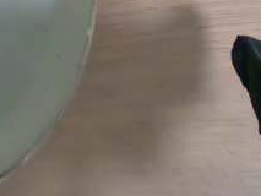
1. Checking: how far is the point at (61,20) from my camera right now?
156 mm.
2. How much distance separates the camera from the point at (1,81)?
151 mm.
3. If I'm looking through this camera, how far away is the point at (123,97)?
154 mm.
4. Tell me the distance between the camera and the point at (215,156).
155 mm.
5. Need depth of the point at (136,96) from the camera.
155 mm.
6. What's the camera depth reading for the point at (183,179)?
152 mm.
7. How far is the point at (215,156) located from the point at (183,179)?
14 mm.
